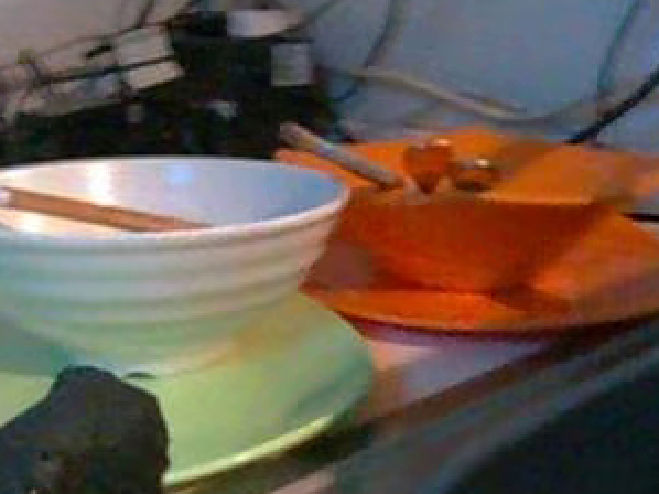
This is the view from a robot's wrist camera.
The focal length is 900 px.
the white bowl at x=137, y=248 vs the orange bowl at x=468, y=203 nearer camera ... white bowl
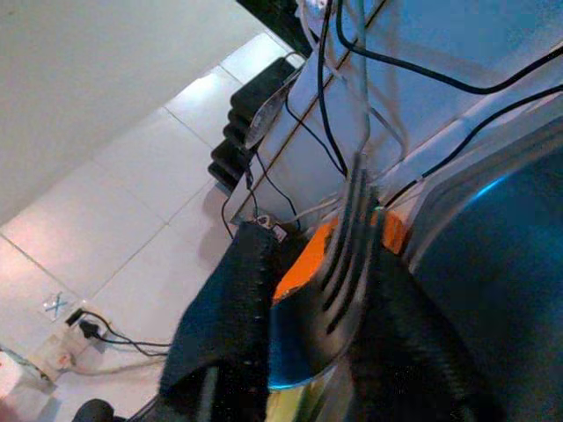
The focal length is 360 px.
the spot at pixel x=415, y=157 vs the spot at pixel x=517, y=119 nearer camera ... spot at pixel x=517, y=119
